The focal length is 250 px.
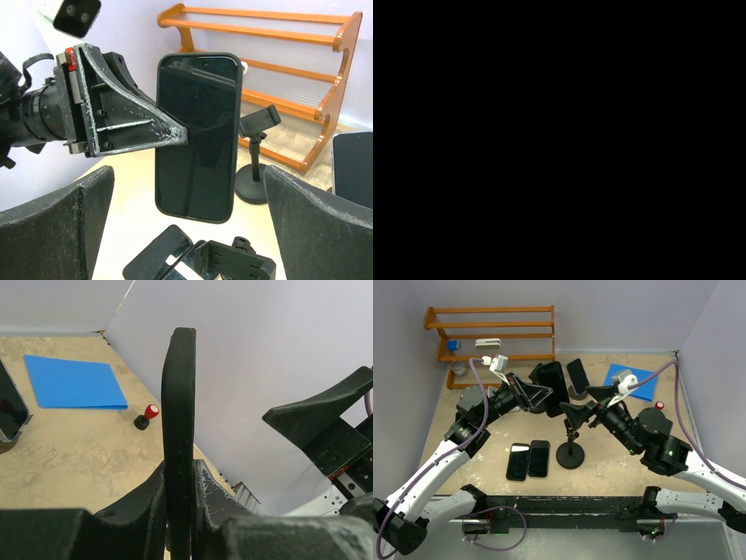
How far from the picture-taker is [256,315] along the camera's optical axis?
0.68 m

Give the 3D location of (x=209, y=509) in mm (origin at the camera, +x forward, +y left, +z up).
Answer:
(84, -8, -30)

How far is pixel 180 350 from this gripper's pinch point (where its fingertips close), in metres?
0.07

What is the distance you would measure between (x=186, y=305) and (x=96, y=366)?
0.33 meters

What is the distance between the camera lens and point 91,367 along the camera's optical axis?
0.72 metres

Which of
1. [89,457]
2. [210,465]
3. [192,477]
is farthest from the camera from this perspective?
[210,465]

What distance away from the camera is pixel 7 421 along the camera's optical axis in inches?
16.04

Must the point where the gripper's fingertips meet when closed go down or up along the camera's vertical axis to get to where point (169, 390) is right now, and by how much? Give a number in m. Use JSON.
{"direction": "up", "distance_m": 0.037}

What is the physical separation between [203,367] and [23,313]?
19.42 inches

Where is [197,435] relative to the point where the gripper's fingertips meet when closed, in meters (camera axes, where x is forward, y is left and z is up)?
(0.732, -0.039, -0.028)

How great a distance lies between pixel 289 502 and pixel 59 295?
35.33 inches

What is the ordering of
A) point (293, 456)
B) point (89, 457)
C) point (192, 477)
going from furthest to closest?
point (293, 456) > point (89, 457) > point (192, 477)

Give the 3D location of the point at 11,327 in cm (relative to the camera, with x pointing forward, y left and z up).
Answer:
(63.8, 43.2, 22.9)

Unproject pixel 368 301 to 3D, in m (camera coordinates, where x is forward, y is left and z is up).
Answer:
(0.559, -0.424, 0.277)

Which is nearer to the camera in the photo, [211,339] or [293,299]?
[293,299]

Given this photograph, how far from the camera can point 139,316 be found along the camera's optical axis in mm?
854

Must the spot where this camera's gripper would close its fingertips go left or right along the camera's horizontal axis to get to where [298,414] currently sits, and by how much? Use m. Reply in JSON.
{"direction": "right", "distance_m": 0.099}

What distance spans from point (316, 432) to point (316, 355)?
0.49 meters

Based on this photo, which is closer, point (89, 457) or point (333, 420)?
point (333, 420)

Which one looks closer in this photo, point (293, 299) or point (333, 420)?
point (333, 420)

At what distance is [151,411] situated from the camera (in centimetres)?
67.7

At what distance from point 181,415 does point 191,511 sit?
0.05 metres

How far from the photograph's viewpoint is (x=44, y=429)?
1.731ft

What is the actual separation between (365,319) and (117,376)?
2.257 feet

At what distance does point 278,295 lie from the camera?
645mm

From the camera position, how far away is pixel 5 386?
0.40 m

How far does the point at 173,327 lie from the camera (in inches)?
31.79
